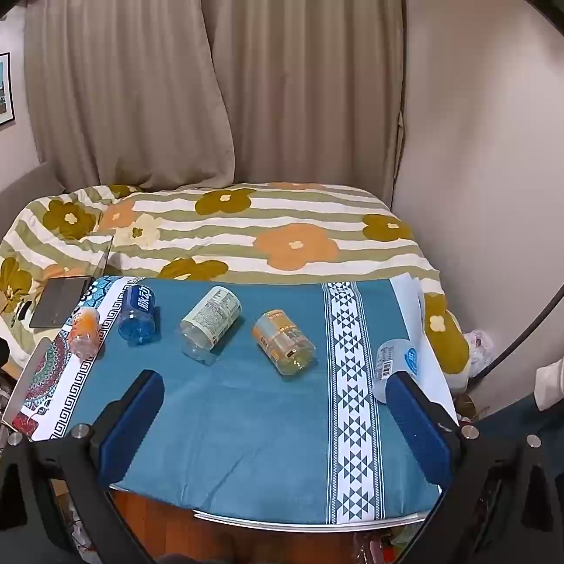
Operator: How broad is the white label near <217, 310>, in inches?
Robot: Around 2 in across.
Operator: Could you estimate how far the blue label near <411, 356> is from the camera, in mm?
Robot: 322 mm.
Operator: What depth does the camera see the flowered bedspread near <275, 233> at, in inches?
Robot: The flowered bedspread near <275, 233> sits about 39 in away.
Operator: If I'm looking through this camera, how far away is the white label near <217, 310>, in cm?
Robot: The camera is 39 cm from the white label near <217, 310>.
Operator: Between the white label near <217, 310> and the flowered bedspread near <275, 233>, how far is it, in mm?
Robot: Looks like 648 mm.
